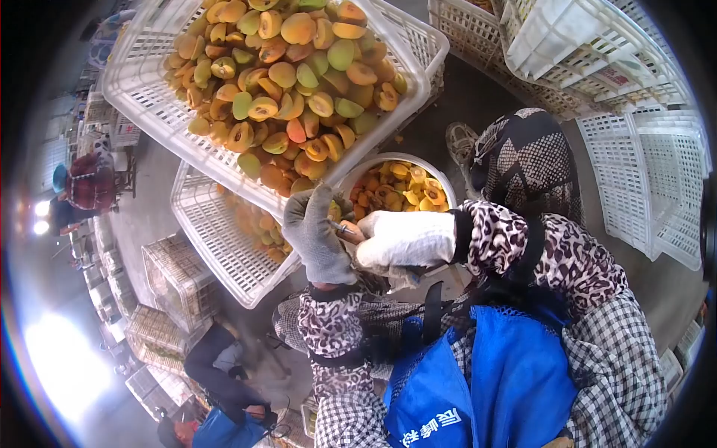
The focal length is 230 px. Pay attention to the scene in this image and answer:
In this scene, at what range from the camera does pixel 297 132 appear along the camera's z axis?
35.6cm

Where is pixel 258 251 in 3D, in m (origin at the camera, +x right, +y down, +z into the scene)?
(-0.439, 0.083, 0.835)

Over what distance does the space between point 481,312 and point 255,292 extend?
27.72 inches

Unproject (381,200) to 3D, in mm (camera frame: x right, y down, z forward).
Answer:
(29, -69, 529)

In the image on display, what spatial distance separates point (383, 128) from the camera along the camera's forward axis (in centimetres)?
35.1

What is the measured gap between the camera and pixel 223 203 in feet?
2.747

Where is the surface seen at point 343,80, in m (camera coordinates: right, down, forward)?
(-0.040, -0.237, 0.304)

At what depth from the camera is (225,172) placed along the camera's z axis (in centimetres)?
33.1

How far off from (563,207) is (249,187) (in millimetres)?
474

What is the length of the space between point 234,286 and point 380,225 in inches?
24.66

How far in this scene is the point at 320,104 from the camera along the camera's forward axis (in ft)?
1.035

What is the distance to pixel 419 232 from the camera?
0.746 ft

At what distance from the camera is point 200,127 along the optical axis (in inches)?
12.10

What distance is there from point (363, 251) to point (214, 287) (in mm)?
1177

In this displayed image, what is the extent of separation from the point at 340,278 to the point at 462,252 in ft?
0.481

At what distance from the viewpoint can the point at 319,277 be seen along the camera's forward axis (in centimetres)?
27.1

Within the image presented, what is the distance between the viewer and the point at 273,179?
1.328 ft
